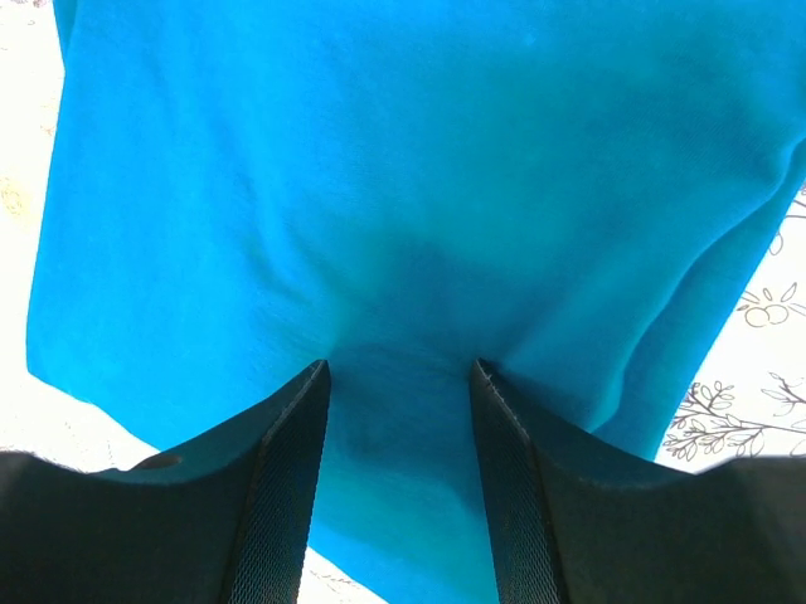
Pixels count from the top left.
Prompt: How far are the fingers' ends from the teal cloth at pixel x=396, y=189? Reply in plain English.
Response: Around 5.3 cm, I'd say.

